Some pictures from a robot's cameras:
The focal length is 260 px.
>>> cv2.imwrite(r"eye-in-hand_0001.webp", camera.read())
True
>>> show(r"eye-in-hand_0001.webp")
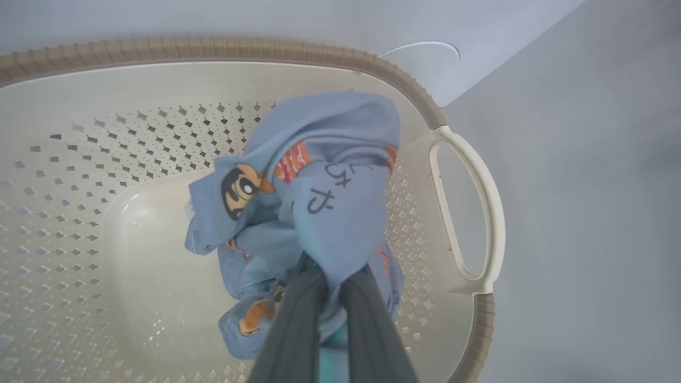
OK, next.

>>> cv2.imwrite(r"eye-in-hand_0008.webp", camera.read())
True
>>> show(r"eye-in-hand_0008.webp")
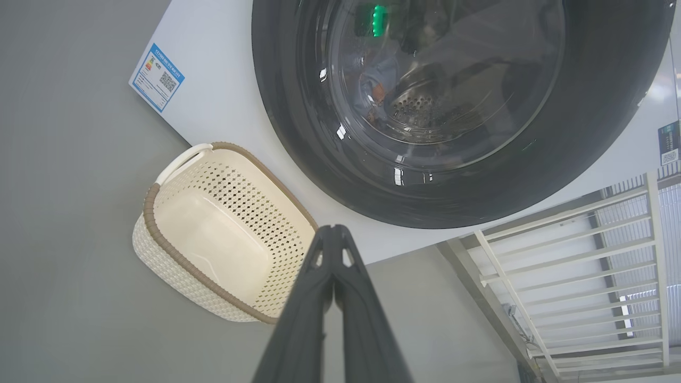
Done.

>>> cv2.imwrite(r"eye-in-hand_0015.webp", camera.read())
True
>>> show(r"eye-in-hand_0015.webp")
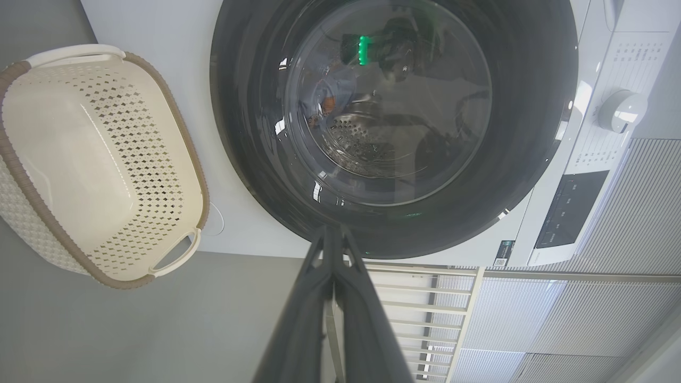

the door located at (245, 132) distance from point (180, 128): 5.1 in.
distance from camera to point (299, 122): 16.4 in.
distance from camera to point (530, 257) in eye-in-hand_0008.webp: 56.9 in.
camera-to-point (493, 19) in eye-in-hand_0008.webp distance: 11.5 in.
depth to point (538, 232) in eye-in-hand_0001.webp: 14.1 in.
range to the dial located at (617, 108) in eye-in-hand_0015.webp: 12.3 in.
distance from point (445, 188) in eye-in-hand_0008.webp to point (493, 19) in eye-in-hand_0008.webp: 8.7 in.
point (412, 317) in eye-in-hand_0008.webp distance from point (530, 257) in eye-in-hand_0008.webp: 39.0 in.
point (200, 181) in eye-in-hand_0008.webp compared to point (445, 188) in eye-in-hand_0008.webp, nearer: Point (445, 188) in eye-in-hand_0008.webp.
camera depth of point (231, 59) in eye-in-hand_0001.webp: 5.5 in.
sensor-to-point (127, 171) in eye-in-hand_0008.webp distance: 16.1 in.
